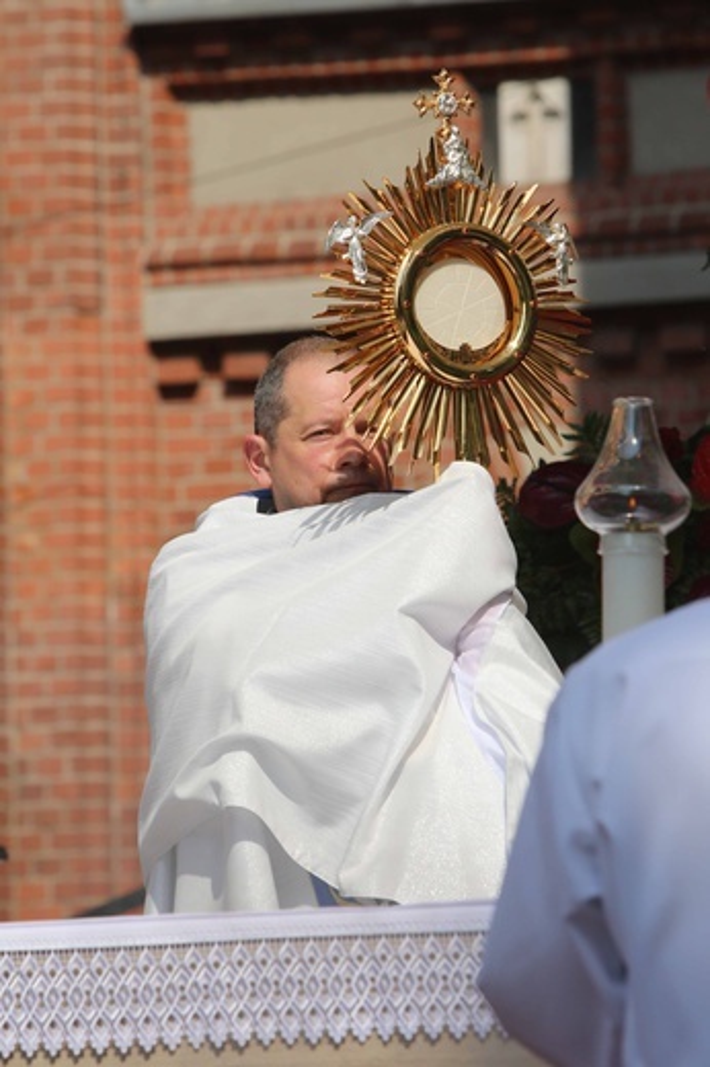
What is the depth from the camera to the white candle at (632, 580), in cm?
559.8
